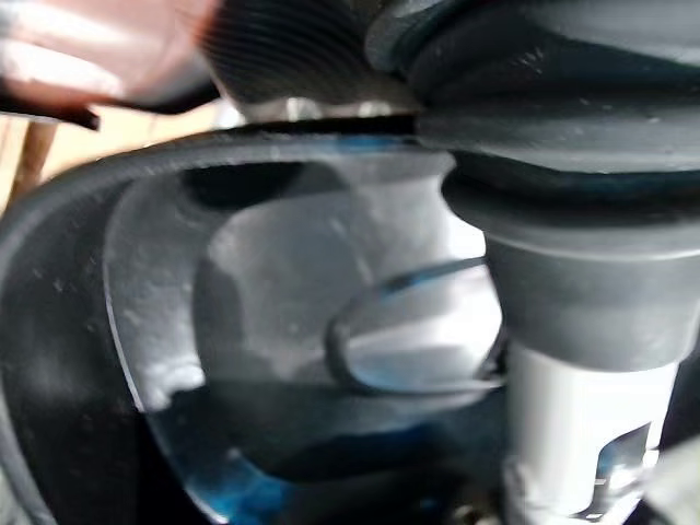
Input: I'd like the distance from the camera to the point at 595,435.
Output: 85 mm
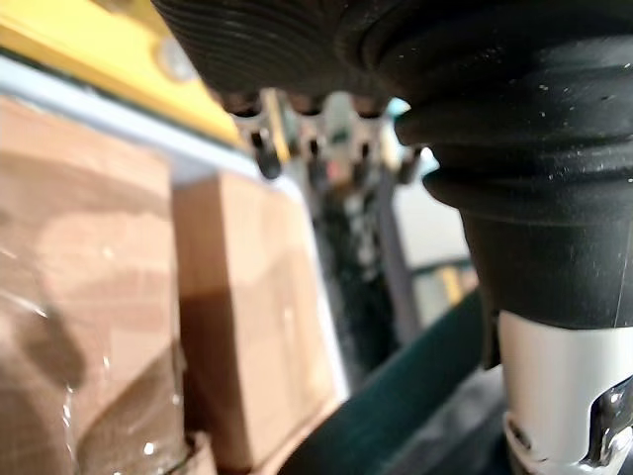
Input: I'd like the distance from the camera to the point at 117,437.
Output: 153 mm
